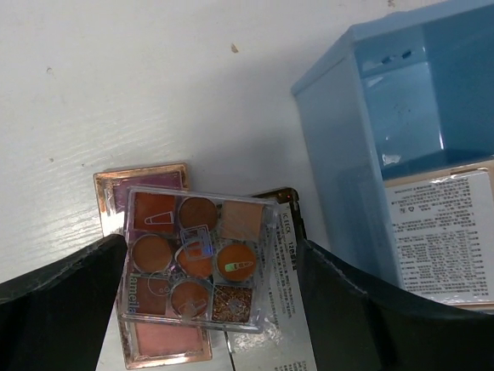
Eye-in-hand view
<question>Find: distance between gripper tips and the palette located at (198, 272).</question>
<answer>Around 1.8 cm, I'd say.</answer>
